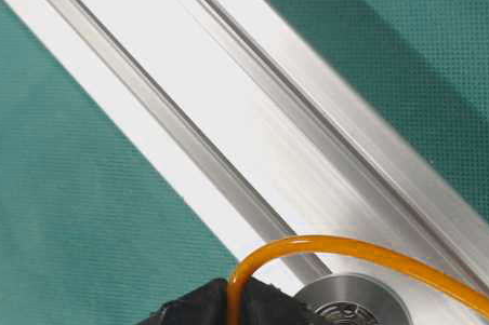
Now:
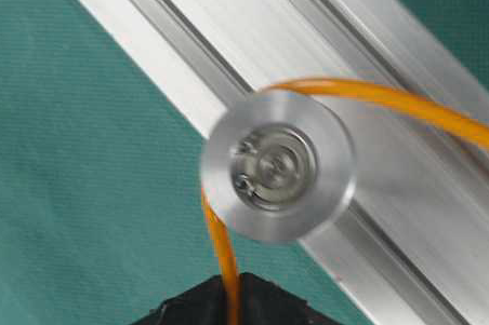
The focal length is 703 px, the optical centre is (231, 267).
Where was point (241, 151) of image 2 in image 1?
hidden
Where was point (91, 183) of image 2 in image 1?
[150, 316]
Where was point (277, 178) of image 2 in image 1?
out of view
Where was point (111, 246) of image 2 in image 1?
out of view
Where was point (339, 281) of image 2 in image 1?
out of view
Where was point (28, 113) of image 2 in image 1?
[94, 251]
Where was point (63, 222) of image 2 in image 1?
out of view
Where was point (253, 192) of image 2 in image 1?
out of view
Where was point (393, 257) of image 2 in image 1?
out of view
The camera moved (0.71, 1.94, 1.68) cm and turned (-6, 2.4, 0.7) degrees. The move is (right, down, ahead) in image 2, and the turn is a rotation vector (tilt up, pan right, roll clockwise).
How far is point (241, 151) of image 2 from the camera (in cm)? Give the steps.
Match in image 1: hidden, so can't triangulate
Depth ≈ 14.7 cm
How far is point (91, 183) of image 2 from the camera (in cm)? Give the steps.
Match in image 1: (150, 316)
Lens distortion: small
Corrected for the turn = (150, 316) rotated by (6, -2.4, -0.7) degrees = (120, 244)
Shift in y = 244 - 183 = 61 px
Pixels from centre = 244 - 267 = -23 px
Depth = (focal length * move down - pixels from centre * move ahead) / shift = (703 * 1.94 - (-23) * 1.68) / 61 = (1363.82 - (-38.64)) / 61 = 1402.46 / 61 = 23.0 cm
